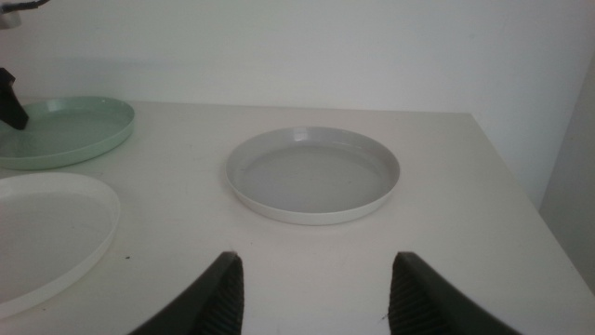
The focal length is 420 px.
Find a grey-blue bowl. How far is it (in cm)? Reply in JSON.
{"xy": [314, 174], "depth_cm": 46.9}
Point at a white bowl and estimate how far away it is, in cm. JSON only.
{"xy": [46, 232], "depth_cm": 38.3}
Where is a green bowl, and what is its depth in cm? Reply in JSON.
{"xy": [64, 130], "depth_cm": 57.7}
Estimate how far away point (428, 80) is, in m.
0.605
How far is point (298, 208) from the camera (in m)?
0.411
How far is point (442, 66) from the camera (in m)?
0.593
